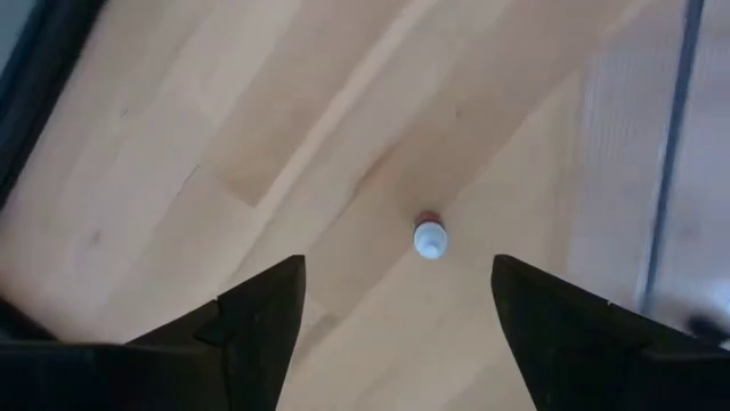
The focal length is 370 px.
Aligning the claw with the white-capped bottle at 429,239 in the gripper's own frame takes 0.024 meters right and 0.032 meters down.
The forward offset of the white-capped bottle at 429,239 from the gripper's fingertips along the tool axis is 0.094 meters.
